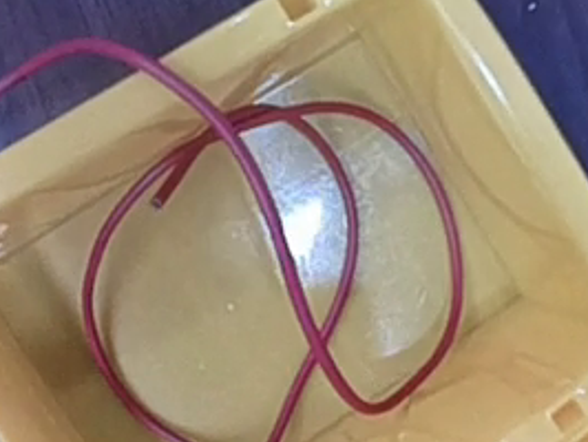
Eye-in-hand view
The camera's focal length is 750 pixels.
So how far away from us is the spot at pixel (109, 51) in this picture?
0.211 metres or so.
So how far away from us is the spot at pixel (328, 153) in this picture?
0.231 metres or so.
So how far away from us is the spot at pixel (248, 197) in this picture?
0.230 metres or so.
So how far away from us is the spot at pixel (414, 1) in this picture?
0.159 metres or so.
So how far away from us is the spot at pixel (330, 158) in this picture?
0.231 metres or so.
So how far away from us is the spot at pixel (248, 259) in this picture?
0.231 metres or so.
